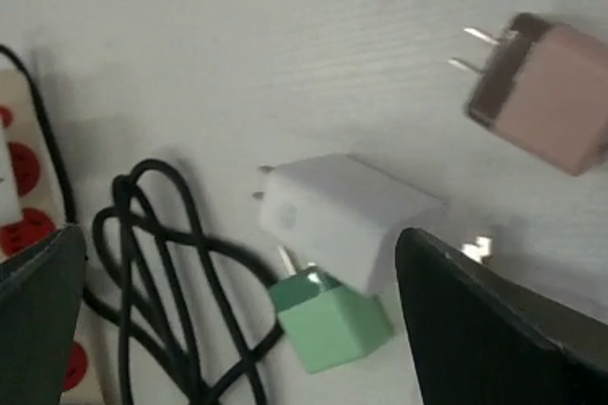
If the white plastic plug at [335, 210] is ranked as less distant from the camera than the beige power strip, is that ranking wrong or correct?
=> Correct
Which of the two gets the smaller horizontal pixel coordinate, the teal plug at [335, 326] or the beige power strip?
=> The beige power strip
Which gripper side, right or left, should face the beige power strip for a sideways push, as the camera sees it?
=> Left
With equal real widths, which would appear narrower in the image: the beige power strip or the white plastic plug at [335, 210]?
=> The beige power strip
